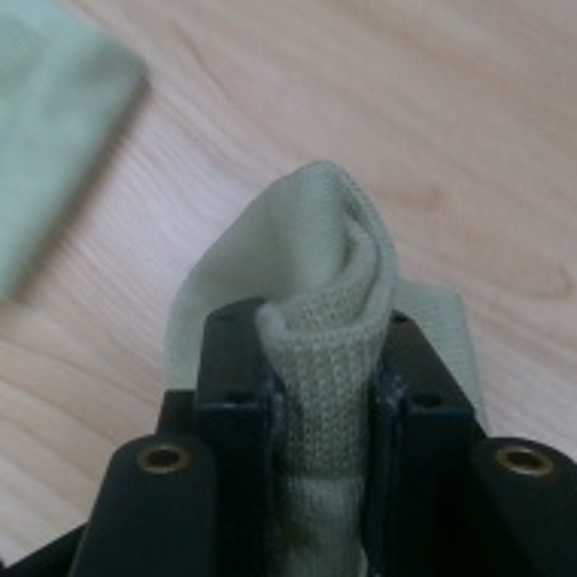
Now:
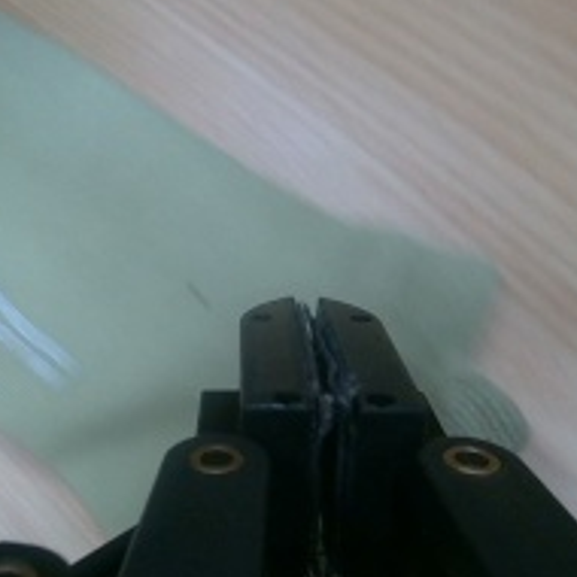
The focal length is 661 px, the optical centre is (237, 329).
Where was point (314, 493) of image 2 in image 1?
on the gripper
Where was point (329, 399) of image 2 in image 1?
on the gripper
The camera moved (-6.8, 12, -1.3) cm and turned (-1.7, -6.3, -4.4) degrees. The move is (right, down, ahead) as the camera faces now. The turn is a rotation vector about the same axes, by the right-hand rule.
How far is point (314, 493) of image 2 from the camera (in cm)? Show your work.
In image 1: it moves with the camera, so can't triangulate
Depth: about 8.3 cm
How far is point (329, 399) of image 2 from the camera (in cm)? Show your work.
In image 1: it moves with the camera, so can't triangulate
Depth: about 8.8 cm
